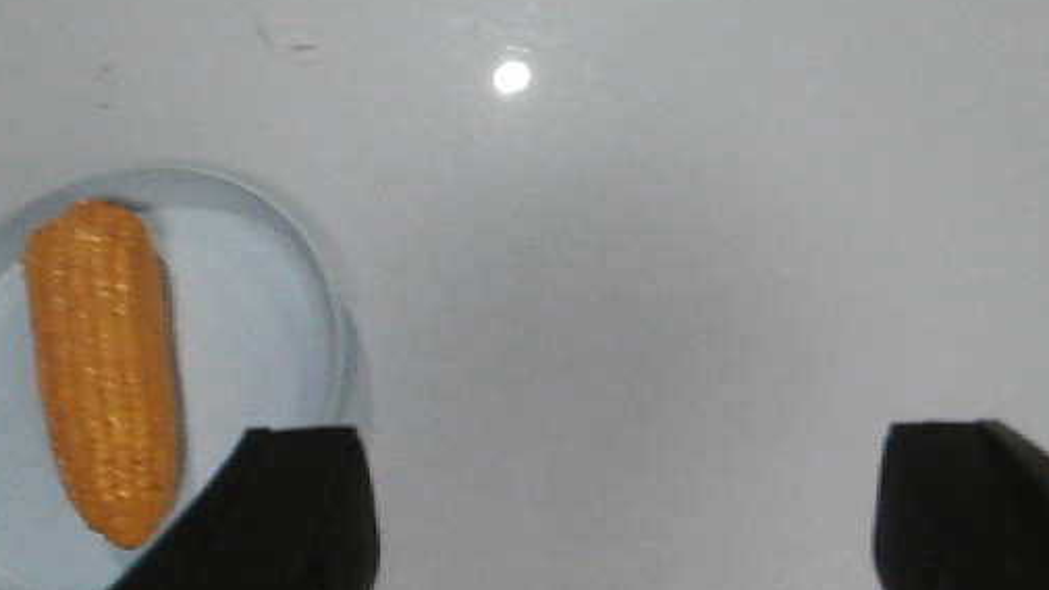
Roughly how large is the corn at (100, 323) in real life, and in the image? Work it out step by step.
True size: about 13.2 cm
Endpoints: (84, 200), (130, 546)
Size in pixels = sqrt((130 - 84)^2 + (546 - 200)^2) = 349 px
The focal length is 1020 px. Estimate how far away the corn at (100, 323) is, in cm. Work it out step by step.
Distance from the camera = focal length * true size / size in pixels = 1020 * 13.2 / 349 = 38.6 cm
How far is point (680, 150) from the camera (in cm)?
43.1
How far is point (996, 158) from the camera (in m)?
0.419
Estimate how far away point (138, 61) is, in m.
0.464
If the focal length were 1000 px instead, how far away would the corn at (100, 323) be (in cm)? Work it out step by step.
Distance from the camera = focal length * true size / size in pixels = 1000 * 13.2 / 349 = 37.8 cm
